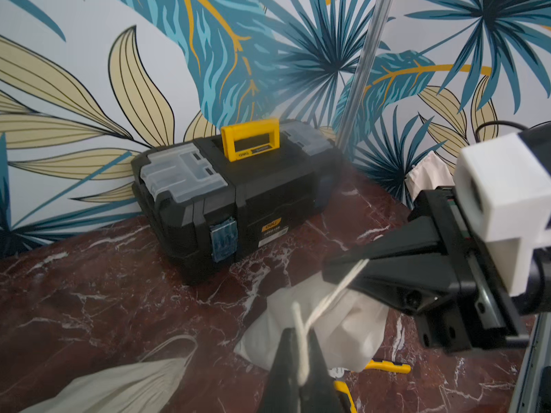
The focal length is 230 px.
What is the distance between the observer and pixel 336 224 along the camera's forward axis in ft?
2.03

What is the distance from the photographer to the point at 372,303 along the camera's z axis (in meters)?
0.17

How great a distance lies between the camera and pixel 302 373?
0.07m

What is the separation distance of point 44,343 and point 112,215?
0.23 metres

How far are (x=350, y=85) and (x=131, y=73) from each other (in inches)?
25.12

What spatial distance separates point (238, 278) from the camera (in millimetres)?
480

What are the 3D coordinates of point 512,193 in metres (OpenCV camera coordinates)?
(0.085, -0.004, 0.075)

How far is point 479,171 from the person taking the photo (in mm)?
85

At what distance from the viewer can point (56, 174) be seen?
0.44 meters

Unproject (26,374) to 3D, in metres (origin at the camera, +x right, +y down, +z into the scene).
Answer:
(-0.338, 0.216, 0.351)

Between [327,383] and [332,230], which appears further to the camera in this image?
[332,230]

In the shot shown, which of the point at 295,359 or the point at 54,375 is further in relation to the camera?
the point at 54,375

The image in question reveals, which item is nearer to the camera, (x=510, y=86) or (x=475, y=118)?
(x=510, y=86)

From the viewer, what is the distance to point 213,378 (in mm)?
363

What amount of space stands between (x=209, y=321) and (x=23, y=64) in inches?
17.15

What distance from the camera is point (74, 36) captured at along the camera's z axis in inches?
13.96

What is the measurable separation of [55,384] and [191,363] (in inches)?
6.77

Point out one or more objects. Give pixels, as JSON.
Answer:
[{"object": "drawstring", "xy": [329, 297]}]
